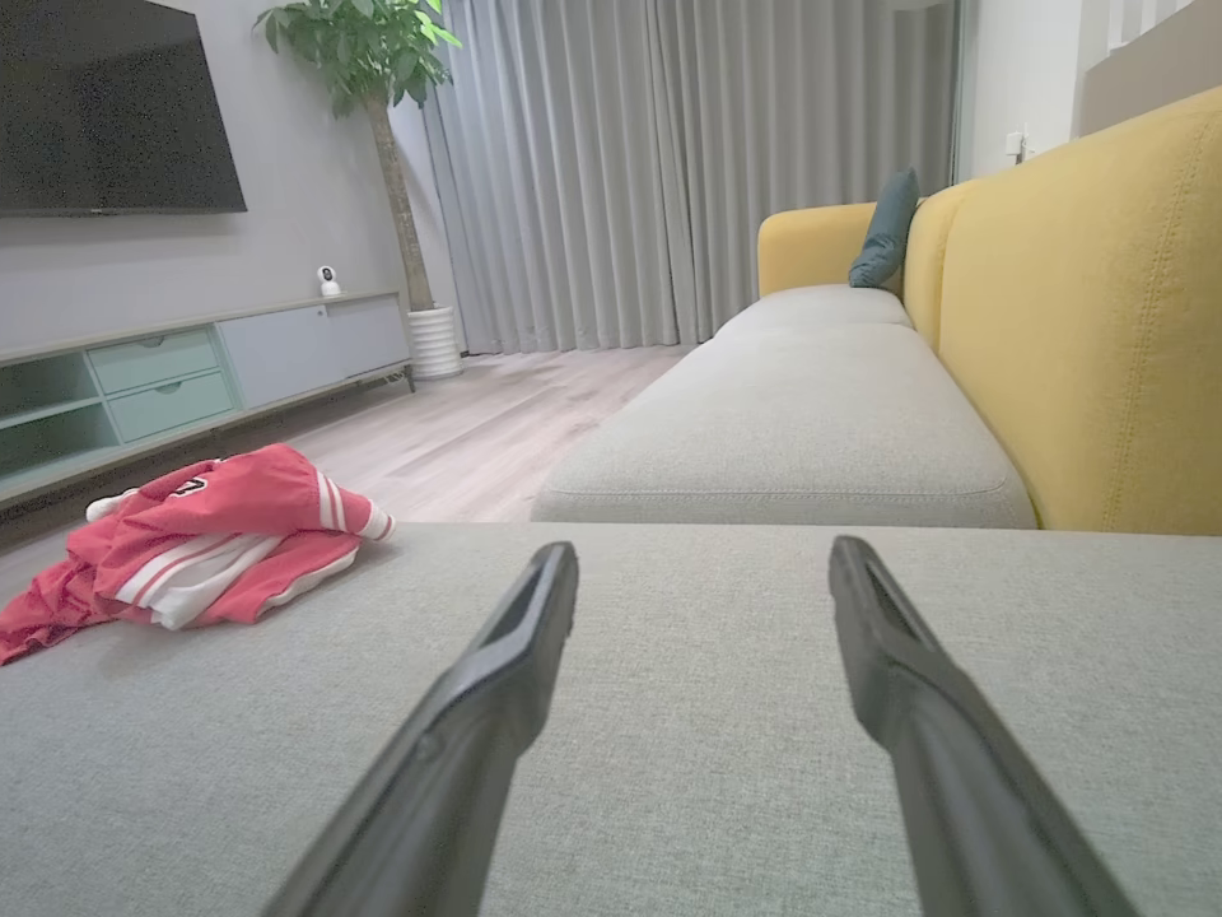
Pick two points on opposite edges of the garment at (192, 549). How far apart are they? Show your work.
Physical size ~ 25.2 cm
Opposite edges: (28, 588), (375, 506)
Apparent size = sqrt((375 - 28)**2 + (588 - 506)**2) = 357 px
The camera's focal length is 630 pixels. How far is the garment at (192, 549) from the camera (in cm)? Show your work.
Distance from the camera = focal length * physical size / apparent size = 630 * 25.2 / 357 = 44.5 cm
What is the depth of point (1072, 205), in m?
0.62
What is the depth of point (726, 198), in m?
3.57
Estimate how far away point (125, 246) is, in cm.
218.5
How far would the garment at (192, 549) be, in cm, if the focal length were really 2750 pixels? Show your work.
Distance from the camera = focal length * physical size / apparent size = 2750 * 25.2 / 357 = 194.1 cm
